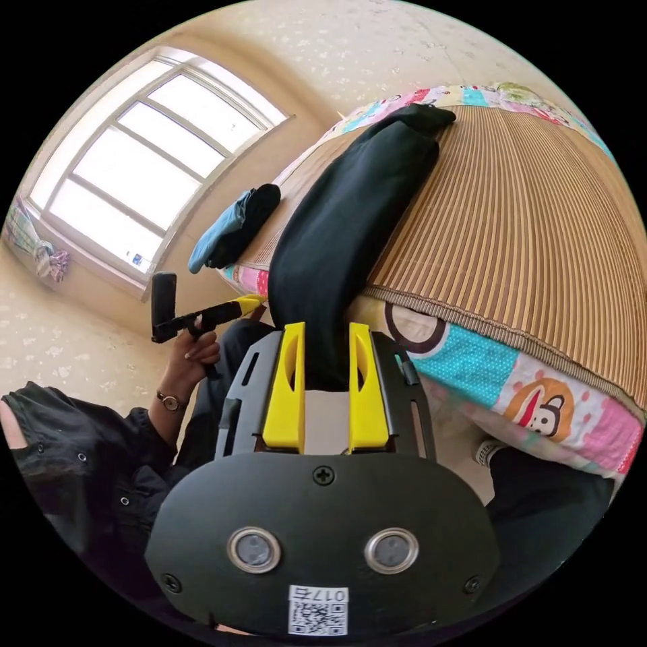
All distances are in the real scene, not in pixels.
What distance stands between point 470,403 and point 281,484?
0.549 feet

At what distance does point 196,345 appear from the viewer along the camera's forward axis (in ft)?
0.886

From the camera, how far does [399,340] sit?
0.532ft

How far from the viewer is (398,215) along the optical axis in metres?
0.188

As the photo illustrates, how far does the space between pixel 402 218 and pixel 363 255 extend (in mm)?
84

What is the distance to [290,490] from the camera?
0.139ft

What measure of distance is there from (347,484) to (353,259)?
176 millimetres

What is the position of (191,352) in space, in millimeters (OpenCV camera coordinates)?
(-213, 36, 266)

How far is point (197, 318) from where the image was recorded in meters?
0.254

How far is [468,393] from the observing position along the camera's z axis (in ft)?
0.399

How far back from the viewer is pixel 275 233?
43.7 centimetres

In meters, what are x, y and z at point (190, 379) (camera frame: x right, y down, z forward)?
(-0.224, 0.083, 0.270)

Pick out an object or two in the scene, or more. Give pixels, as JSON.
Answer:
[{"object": "dark folded clothing", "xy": [236, 226]}]

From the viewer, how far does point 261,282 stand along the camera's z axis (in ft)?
1.229
